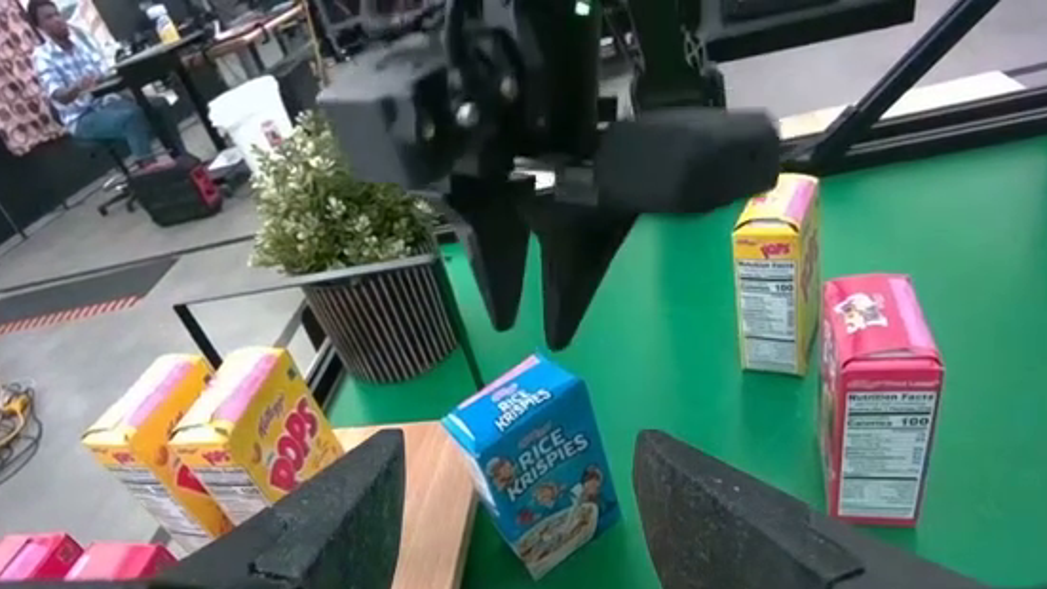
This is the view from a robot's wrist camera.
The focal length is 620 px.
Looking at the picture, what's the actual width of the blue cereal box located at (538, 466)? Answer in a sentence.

My estimate is 3.0in.

